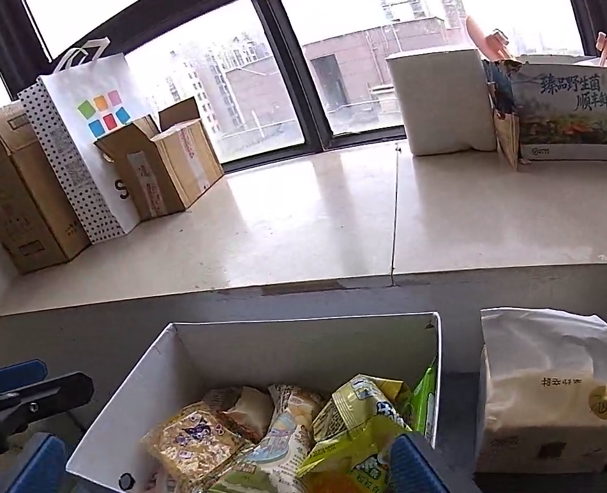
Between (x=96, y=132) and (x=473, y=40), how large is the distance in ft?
2.582

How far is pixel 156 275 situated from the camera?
527 millimetres

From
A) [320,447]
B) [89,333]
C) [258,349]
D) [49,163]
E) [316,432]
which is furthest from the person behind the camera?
[49,163]

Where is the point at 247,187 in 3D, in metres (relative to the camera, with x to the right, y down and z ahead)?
(-0.108, -0.120, 0.785)

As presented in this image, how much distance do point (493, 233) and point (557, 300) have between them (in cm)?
10.1

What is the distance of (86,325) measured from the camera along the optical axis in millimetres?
539

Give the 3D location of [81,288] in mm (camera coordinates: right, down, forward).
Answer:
(-372, 61, 584)

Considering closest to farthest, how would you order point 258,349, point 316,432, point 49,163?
point 316,432 → point 258,349 → point 49,163

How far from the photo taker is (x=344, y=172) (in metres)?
0.699

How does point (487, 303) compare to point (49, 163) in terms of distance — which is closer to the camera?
point (487, 303)

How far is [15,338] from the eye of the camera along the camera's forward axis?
64.3cm

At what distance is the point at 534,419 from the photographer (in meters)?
0.243

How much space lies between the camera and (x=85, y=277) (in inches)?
24.62

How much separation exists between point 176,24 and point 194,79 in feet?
0.510

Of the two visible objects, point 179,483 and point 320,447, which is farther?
point 179,483

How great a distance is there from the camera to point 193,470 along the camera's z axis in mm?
302

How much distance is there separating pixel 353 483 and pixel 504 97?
1.890 ft

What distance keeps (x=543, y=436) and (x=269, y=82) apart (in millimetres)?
862

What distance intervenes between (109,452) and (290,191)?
0.506 metres

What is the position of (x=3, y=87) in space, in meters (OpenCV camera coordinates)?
(-0.855, -0.551, 0.872)

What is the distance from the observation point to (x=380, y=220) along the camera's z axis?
486mm

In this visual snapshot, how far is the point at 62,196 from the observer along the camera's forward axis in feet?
2.433

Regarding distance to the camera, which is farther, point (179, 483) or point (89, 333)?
point (89, 333)
